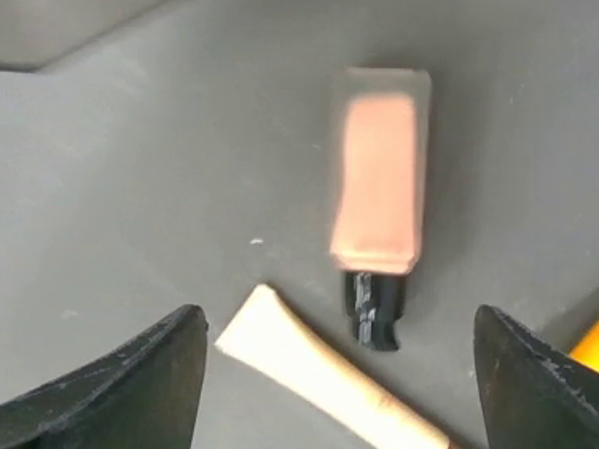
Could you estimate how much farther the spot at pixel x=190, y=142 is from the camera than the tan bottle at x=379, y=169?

About 4.6 centimeters

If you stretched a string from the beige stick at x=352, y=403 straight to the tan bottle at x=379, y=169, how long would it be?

About 9.2 centimeters

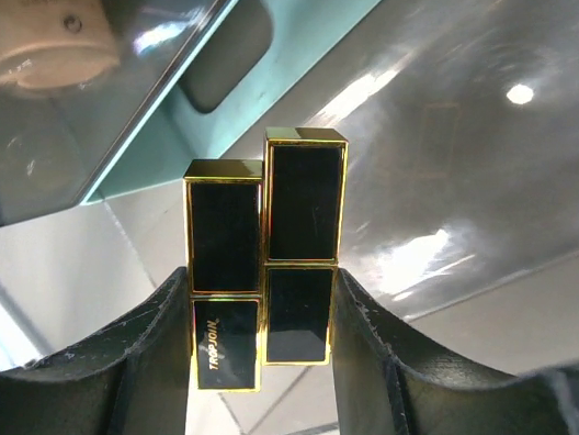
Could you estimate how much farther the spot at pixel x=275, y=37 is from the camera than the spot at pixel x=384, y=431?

About 12.5 centimeters

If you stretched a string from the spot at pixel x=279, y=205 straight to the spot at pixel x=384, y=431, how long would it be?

About 6.9 centimeters

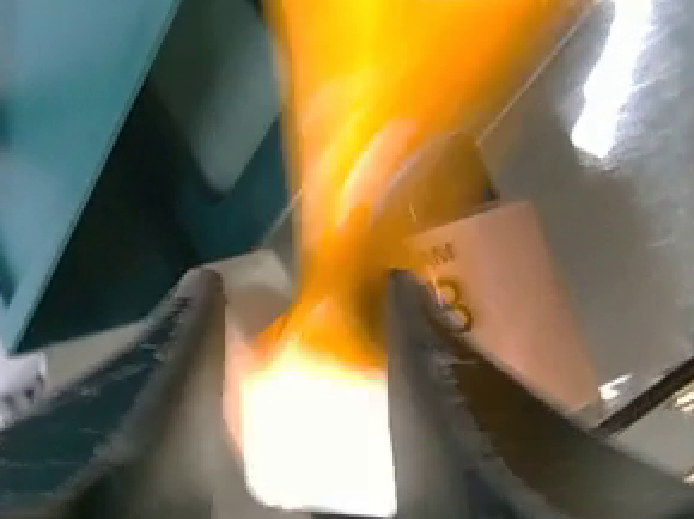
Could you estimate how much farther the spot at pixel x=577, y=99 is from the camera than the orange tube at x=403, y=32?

About 17.6 centimeters

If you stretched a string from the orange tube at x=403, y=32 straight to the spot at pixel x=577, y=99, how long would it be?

About 19.0 centimeters

